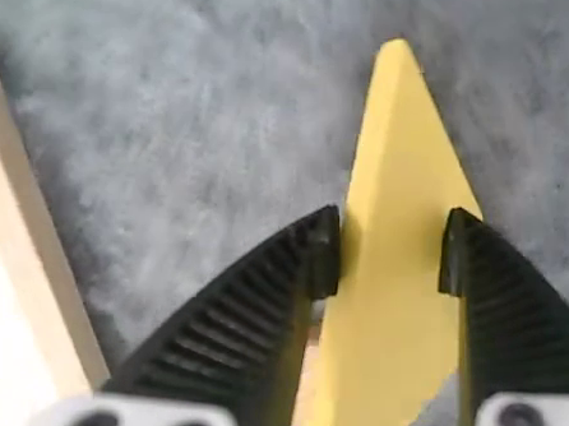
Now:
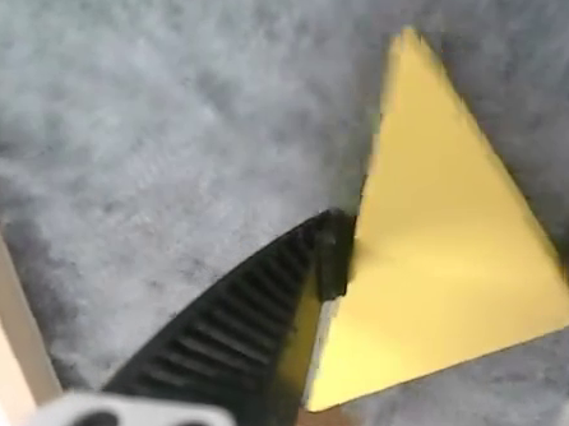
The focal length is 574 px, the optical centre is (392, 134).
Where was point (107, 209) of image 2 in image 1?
[125, 141]
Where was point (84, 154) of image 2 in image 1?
[101, 88]
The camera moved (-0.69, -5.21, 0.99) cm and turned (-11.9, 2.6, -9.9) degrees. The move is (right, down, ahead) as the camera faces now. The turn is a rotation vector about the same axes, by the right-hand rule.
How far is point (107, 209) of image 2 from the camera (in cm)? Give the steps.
Match in image 1: (125, 141)
Lens distortion: small
With the camera's turn undone = (125, 141) rotated by (11.9, -2.6, 9.9) degrees = (98, -32)
Parallax in y = -32 - 209 = -241 px
Pixels from centre = -32 - 134 = -166 px
Depth = (focal length * move down - pixels from centre * move ahead) / parallax = (574 * (-5.21) - (-166) * 0.99) / (-241) = (-2990.54 - (-164.34)) / (-241) = -2826.2 / (-241) = 11.7 cm
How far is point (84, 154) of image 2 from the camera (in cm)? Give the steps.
Match in image 1: (101, 88)
Lens distortion: small
With the camera's turn undone = (101, 88) rotated by (11.9, -2.6, 9.9) degrees = (76, -95)
Parallax in y = -95 - 154 = -249 px
Pixels from centre = -95 - 134 = -229 px
Depth = (focal length * move down - pixels from centre * move ahead) / parallax = (574 * (-5.21) - (-229) * 0.99) / (-249) = (-2990.54 - (-226.71)) / (-249) = -2763.83 / (-249) = 11.1 cm
